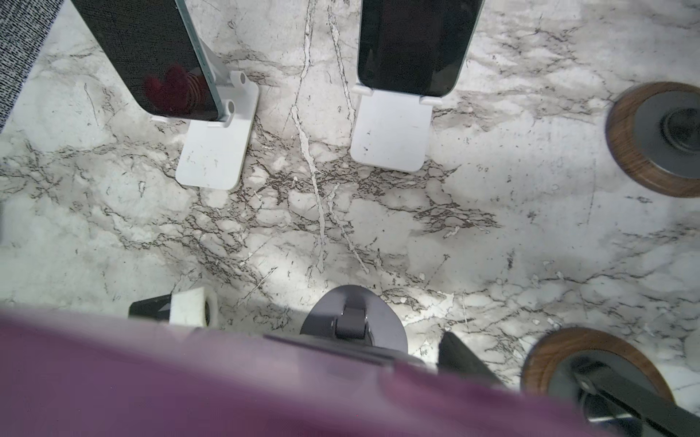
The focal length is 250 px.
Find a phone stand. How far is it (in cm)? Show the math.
Position in the image: (392, 122)
Opposite edges: (355, 123), (428, 135)
Apparent size = √((428 - 355)² + (135 - 123)²) = 74 px
Real size ≈ 6.8 cm
Distance from the camera = focal length × real size / apparent size = 250 × 6.8 / 74 = 23.0 cm
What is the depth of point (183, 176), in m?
0.244
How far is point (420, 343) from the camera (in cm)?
19.4
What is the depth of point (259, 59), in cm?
27.5
